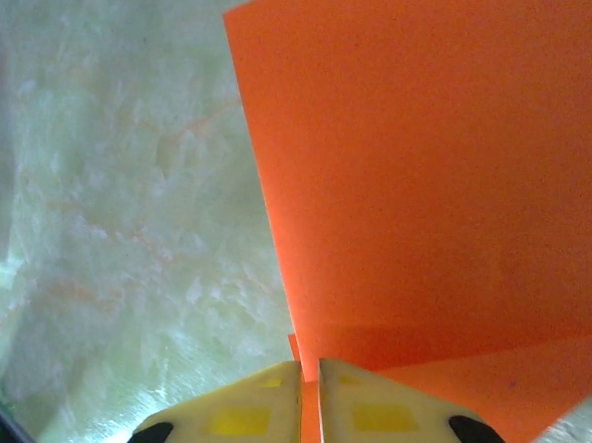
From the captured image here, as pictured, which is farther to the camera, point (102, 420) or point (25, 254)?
point (25, 254)

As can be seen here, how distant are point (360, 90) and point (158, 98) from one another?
120 millimetres

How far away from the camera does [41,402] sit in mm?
293

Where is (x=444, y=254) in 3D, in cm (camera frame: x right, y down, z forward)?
(3.8, 0.8, 9.8)

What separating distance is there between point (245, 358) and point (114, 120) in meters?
0.141

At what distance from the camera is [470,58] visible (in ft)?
0.299

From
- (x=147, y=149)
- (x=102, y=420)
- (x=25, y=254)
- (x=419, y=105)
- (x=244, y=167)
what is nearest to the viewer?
(x=419, y=105)

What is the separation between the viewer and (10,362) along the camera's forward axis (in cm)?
32.3

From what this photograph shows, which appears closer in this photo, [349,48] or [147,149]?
[349,48]

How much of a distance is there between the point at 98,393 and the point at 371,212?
22.9cm

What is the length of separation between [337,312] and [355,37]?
73 mm

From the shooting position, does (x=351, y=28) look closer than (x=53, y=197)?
Yes

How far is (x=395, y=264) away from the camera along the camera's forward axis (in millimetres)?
102

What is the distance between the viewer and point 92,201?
22.6 centimetres

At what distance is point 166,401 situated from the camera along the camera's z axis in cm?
20.1

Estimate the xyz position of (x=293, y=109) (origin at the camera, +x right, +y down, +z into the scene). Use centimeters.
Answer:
(-0.1, -3.0, 10.5)

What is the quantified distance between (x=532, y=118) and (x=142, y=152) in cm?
17.0

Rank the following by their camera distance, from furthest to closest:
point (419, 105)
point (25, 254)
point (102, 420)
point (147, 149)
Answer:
1. point (25, 254)
2. point (102, 420)
3. point (147, 149)
4. point (419, 105)

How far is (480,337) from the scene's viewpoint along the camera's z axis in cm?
9.7

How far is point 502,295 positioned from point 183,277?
0.138 m

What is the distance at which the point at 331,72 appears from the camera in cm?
10.1

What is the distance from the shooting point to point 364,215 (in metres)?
0.103

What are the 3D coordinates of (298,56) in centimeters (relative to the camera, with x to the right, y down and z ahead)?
(0.1, -4.4, 10.3)
